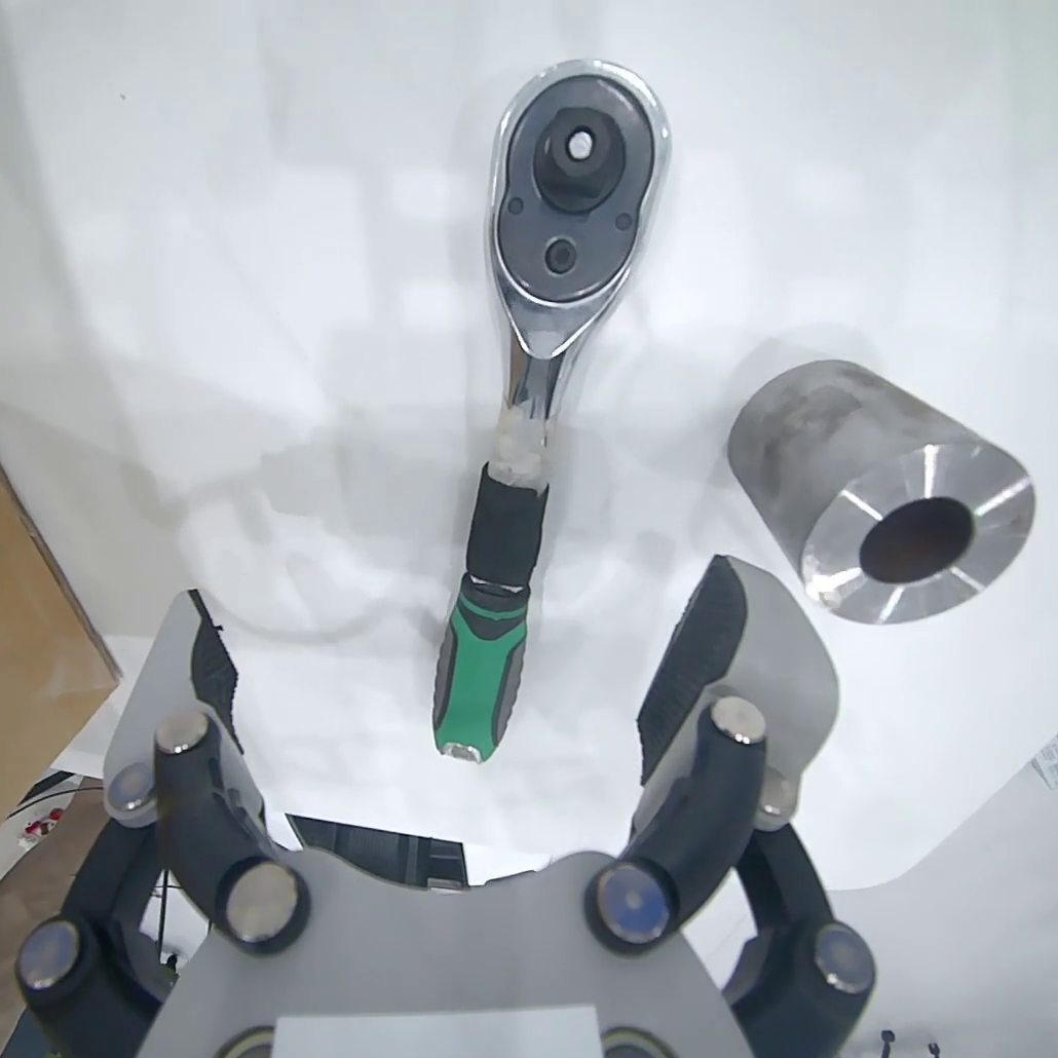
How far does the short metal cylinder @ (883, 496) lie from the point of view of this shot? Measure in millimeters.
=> About 81 millimeters from the camera.
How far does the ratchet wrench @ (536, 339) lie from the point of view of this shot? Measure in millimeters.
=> About 104 millimeters from the camera.
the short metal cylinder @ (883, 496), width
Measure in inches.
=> Maybe 1.6 inches.
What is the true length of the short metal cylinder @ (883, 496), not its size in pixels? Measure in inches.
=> around 2.3 inches
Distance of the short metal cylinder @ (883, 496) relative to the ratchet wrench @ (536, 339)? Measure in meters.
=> It comes to 0.070 meters.
